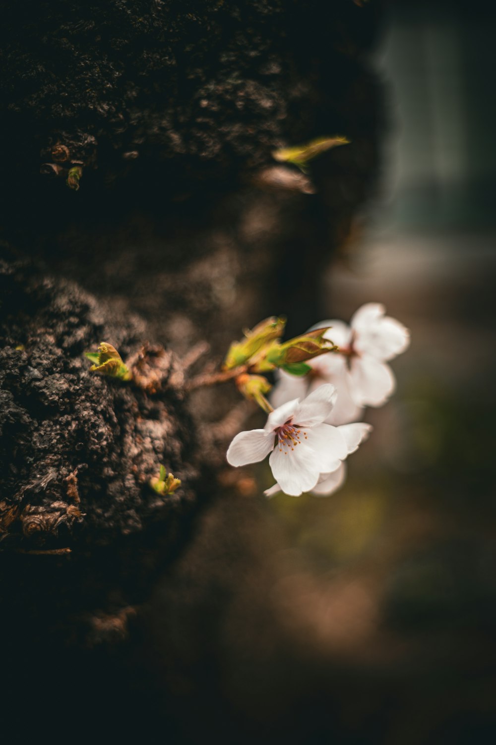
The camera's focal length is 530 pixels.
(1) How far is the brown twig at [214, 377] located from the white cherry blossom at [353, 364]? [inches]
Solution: 1.4
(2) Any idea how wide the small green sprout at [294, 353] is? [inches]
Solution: 0.3
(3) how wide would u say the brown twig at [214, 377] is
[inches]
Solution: 0.1
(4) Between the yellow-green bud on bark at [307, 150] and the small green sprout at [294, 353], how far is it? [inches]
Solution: 2.0
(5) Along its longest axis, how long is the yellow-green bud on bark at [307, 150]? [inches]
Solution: 0.7
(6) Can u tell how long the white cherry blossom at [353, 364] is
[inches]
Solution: 1.5
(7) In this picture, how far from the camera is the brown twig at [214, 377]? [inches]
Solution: 5.0
